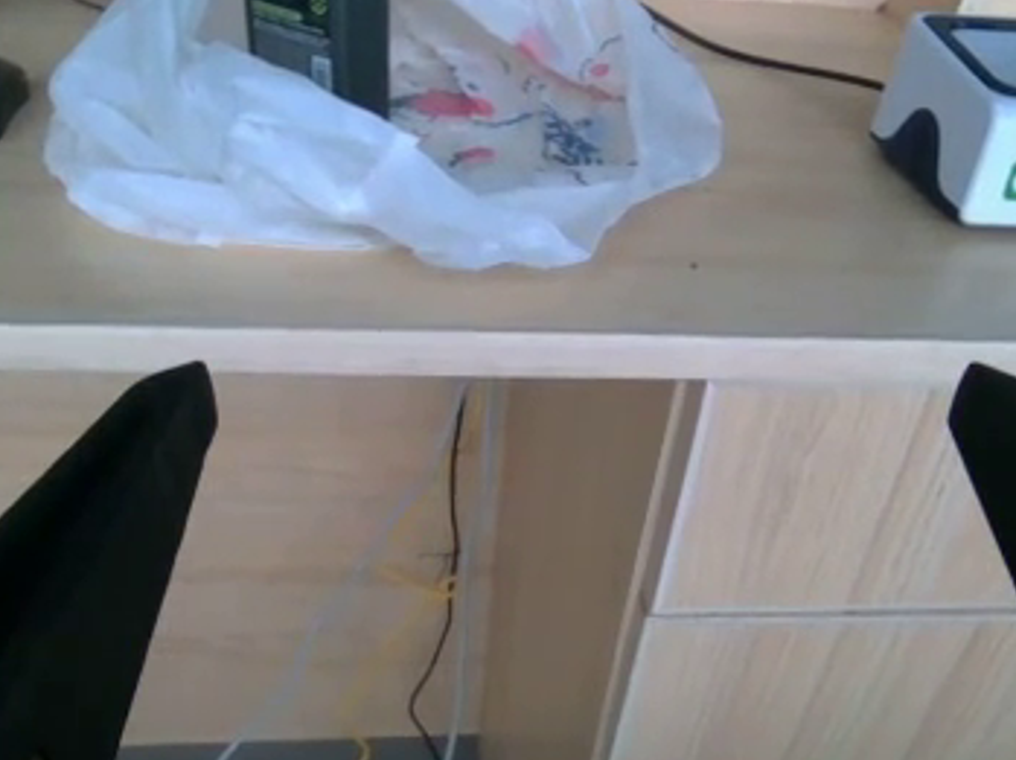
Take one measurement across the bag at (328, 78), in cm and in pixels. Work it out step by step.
True size ≈ 30.1 cm
Endpoints: (53, 78), (700, 78)
Apparent size = 700 − 53 = 647 px
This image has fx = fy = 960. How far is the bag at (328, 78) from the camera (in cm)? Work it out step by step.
Depth = focal length × true size / apparent size = 960 × 30.1 / 647 = 44.7 cm
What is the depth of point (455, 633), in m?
1.119
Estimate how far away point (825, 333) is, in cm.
35.4
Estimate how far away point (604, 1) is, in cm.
51.2
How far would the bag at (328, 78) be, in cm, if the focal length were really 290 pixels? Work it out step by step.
Depth = focal length × true size / apparent size = 290 × 30.1 / 647 = 13.5 cm
